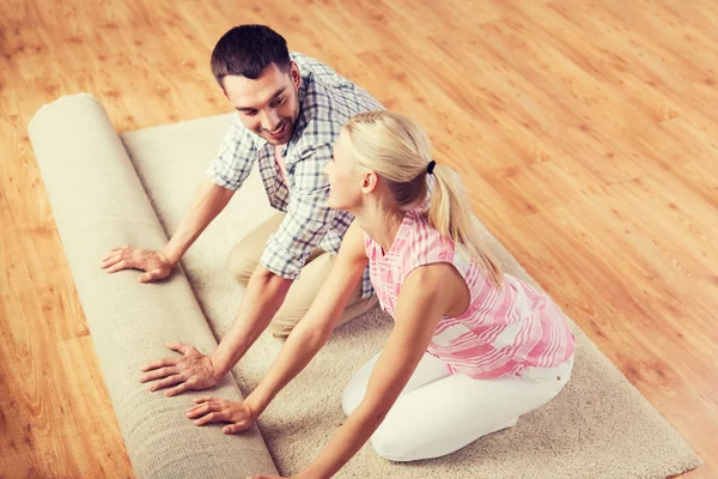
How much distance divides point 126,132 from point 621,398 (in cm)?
195

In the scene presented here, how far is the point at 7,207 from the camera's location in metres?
2.78

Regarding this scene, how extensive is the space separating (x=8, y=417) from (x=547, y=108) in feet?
7.22

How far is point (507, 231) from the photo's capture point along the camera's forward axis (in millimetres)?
2715

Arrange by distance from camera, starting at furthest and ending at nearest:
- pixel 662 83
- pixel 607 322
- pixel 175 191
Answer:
1. pixel 662 83
2. pixel 175 191
3. pixel 607 322

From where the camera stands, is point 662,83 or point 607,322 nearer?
point 607,322

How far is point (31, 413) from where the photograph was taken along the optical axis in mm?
2107

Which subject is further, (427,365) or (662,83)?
(662,83)

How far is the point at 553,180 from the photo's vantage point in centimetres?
294

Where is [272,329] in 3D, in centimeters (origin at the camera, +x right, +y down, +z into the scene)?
(-24, 25, 235)

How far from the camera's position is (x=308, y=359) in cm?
188

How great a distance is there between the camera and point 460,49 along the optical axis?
3697mm

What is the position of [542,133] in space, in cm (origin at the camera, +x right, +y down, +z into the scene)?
(68, -39, 318)

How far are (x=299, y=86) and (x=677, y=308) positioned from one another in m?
1.25

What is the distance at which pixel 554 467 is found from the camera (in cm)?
199

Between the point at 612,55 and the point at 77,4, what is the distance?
241 centimetres

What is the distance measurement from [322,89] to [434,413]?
79 cm

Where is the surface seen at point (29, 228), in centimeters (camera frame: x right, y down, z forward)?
(-103, -4, 270)

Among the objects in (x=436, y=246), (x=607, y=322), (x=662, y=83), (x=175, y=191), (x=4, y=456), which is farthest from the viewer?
(x=662, y=83)

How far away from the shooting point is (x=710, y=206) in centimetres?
283

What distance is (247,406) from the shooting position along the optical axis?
1.92 m

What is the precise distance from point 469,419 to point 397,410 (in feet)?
0.54

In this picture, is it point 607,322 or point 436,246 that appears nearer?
point 436,246
